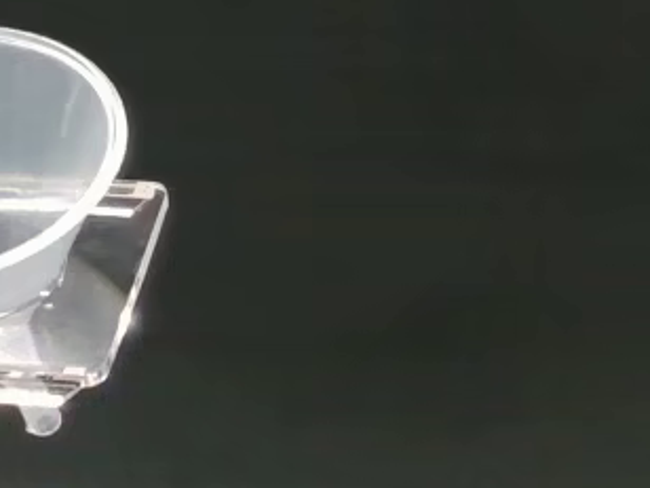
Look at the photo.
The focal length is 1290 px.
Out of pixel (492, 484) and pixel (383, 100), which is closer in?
pixel (492, 484)
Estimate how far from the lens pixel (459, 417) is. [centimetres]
about 53.8cm
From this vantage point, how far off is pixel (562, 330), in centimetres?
about 57.3cm
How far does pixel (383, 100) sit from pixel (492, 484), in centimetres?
about 27.2cm
